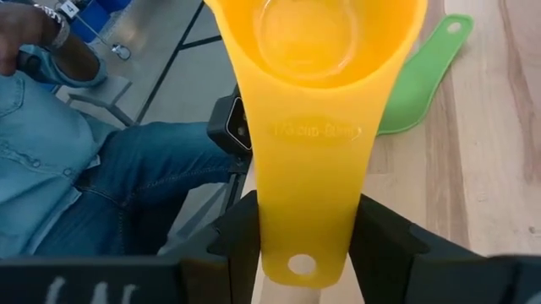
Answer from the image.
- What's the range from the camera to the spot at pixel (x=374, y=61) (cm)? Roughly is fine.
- roughly 7cm
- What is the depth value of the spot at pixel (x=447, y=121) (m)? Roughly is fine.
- roughly 0.22m
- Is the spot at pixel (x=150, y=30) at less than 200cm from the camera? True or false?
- false
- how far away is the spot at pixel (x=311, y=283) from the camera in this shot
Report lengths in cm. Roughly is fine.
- roughly 10cm
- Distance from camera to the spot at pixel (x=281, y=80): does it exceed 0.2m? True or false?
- false
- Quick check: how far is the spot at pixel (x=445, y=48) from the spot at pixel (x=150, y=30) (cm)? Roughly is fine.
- roughly 313cm
